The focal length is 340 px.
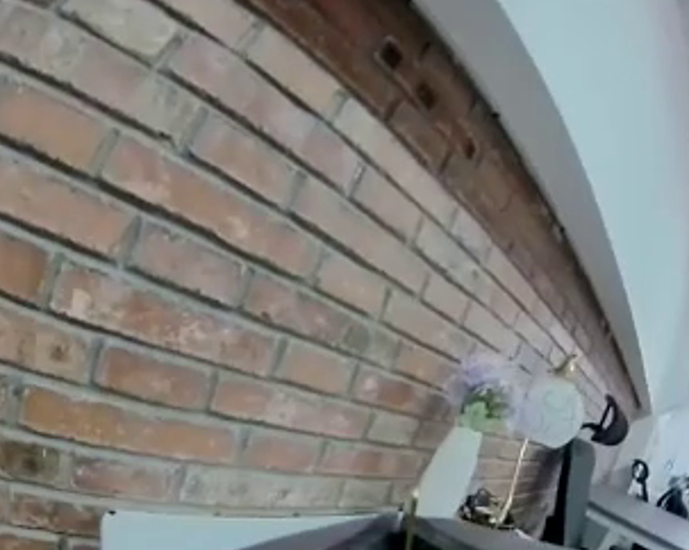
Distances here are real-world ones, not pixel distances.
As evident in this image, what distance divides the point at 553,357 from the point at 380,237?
2.359 feet

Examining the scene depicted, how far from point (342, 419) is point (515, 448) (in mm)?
658

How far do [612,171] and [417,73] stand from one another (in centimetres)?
44.9

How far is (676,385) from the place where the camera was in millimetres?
2074

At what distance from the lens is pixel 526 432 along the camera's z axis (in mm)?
502

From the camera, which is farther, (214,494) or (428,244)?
(428,244)

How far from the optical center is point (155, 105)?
310 mm

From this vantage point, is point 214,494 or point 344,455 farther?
point 344,455

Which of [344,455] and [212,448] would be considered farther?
[344,455]

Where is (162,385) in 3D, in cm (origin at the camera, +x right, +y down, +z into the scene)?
(-19.1, 10.6, 32.9)

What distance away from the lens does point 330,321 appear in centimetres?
43.4

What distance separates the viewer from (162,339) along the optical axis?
329 millimetres

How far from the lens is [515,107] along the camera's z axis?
1.563ft

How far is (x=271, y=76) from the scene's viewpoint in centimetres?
36.5

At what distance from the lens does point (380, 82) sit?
437 millimetres

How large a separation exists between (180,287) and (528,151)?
1.859ft

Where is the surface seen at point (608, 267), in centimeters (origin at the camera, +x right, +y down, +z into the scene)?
(64.3, -4.6, 70.7)

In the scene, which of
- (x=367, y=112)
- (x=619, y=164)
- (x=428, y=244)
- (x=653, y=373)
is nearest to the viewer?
(x=367, y=112)

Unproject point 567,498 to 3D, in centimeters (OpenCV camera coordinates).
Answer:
(67.2, 66.7, 75.9)

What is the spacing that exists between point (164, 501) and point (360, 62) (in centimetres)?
57.4

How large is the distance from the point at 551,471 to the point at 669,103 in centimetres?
149.5

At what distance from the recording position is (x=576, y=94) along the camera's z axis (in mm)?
451

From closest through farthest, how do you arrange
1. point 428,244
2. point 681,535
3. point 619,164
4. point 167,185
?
point 167,185, point 428,244, point 619,164, point 681,535
